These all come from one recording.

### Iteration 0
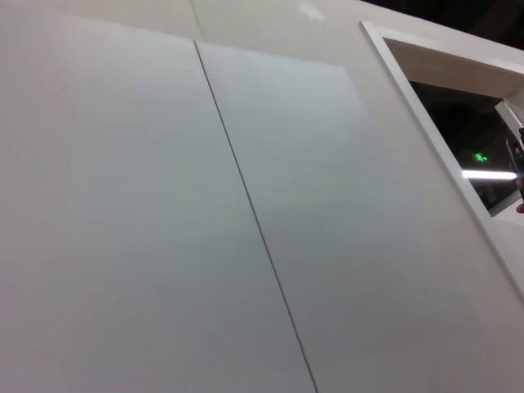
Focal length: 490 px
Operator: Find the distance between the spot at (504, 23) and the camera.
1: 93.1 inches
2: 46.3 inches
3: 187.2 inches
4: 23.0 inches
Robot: 3

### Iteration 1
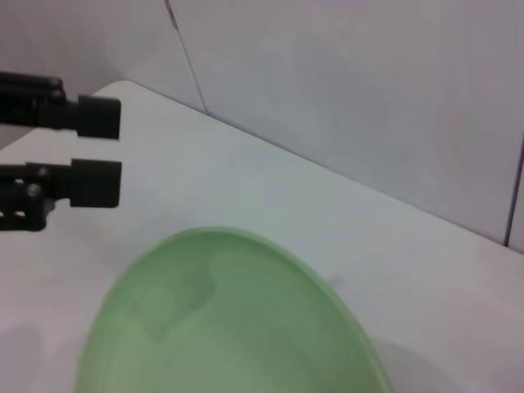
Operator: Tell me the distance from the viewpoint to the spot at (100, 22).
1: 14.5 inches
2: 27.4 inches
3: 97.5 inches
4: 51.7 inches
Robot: 2
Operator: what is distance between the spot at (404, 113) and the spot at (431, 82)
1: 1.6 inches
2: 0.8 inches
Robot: 1
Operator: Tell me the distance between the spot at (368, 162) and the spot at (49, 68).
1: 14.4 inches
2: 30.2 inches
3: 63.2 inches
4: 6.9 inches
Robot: 2
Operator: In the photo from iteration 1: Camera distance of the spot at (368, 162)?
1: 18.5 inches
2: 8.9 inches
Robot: 1
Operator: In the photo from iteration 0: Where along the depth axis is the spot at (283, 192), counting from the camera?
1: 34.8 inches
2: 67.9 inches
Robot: 1
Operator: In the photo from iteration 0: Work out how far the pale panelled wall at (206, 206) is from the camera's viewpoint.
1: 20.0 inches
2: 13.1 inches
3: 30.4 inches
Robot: 3
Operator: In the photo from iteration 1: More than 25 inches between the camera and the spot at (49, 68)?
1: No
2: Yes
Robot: 2
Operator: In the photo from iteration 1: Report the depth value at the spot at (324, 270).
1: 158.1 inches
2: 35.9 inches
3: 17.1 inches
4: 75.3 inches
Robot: 3
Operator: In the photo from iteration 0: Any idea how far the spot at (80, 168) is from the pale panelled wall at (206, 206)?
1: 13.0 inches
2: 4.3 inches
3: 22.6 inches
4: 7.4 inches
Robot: 4
